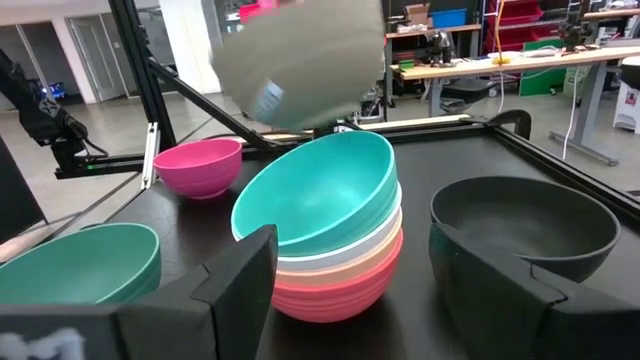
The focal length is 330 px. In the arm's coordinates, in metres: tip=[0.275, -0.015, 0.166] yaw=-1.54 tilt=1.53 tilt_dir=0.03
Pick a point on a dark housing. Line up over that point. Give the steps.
Dark housing: at (40, 344)
Where the gripper would land: below the image
Gap right in the image ≈ -0.038 m
Gap up in the image ≈ -0.067 m (as if seen from straight overhead; perspective puts the point's pixel above the landing spot)
Image right, in the arm's axes = (cos(yaw), sin(yaw)) = (cos(-1.54), sin(-1.54)) = (0.031, -1.000)
Image up, in the arm's axes = (-sin(yaw), cos(yaw)) = (1.000, 0.031)
Move = gap right × image right + gap up × image up = -0.038 × (0.031, -1.000) + (-0.067) × (1.000, 0.031) = (-0.068, 0.036) m
New position = tip + move = (0.275, -0.015) + (-0.068, 0.036) = (0.207, 0.021) m
Distance to move = √((-0.068)² + 0.036²) = 0.077 m
Lined up to begin with (within 0.02 m)? 0.077 ≥ 0.02, so no
